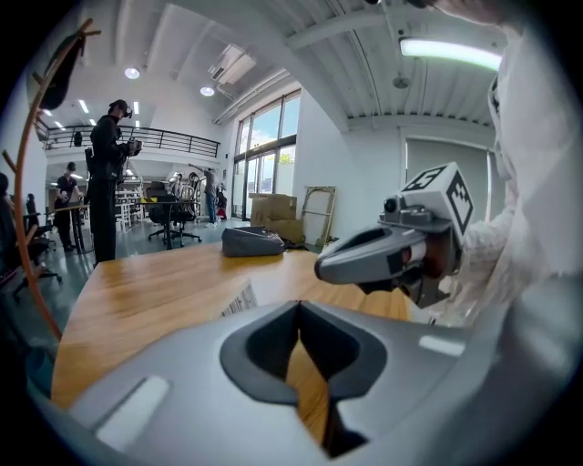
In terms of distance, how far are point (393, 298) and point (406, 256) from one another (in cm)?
39.4

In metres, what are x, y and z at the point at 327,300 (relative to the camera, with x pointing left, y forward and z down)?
(-0.095, 0.368, 0.196)

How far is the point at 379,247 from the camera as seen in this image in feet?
0.369

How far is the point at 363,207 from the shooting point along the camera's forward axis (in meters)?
2.391

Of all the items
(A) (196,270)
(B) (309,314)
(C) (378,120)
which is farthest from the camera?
(C) (378,120)

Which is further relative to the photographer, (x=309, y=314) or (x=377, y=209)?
(x=377, y=209)

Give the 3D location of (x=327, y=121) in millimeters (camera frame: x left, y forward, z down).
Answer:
(-733, 2518, -2493)

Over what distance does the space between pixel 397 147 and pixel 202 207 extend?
21.158 feet

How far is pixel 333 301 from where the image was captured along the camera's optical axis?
36.6cm

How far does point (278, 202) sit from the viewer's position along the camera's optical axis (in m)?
2.542

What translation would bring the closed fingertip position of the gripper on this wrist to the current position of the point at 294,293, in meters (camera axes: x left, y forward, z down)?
(0.007, 0.287, 0.130)

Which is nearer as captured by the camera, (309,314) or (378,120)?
(309,314)

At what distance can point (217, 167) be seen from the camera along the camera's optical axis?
204.84 inches

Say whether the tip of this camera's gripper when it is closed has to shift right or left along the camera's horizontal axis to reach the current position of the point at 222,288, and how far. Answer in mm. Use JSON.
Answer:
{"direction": "left", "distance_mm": 228}

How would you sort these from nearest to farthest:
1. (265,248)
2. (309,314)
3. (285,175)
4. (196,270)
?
1. (309,314)
2. (196,270)
3. (265,248)
4. (285,175)

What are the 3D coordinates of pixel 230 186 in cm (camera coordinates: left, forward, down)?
(249.9, 497.1, -185.8)

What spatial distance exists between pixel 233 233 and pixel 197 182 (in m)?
2.095

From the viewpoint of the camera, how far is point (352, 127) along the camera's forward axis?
7.295ft

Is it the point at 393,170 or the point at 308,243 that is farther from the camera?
the point at 308,243

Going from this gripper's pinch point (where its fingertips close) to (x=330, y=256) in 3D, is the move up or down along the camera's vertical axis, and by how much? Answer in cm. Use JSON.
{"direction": "up", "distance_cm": 3.1}

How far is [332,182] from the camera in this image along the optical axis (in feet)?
8.778

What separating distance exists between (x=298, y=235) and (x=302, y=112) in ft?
10.211

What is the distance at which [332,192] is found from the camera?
2662mm

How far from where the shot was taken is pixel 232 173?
4911 mm

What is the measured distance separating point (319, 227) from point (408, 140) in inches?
97.59

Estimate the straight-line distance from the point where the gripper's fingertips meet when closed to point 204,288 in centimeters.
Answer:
40.2

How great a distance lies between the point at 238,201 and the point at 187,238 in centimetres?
293.1
